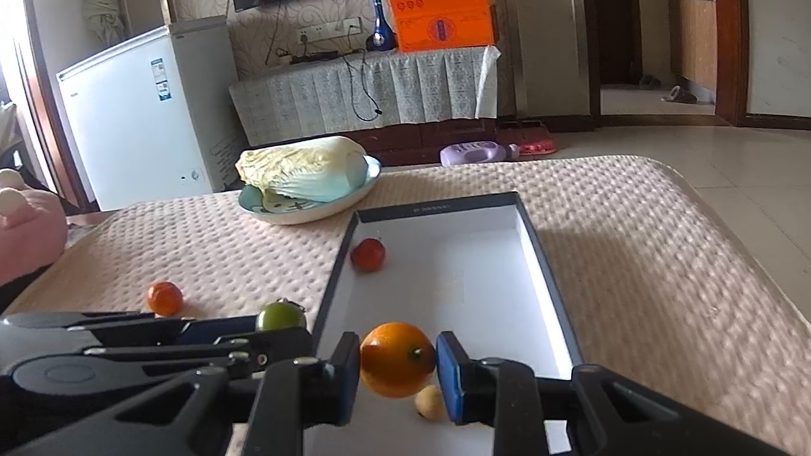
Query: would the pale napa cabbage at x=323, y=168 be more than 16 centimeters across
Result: no
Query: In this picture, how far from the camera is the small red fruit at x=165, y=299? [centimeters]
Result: 41.0 centimeters
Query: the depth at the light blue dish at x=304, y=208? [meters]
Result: 0.540 meters
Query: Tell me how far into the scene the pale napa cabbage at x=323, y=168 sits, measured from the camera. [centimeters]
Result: 54.8 centimeters
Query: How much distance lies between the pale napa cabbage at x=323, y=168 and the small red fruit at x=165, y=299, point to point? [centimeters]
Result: 25.2 centimeters
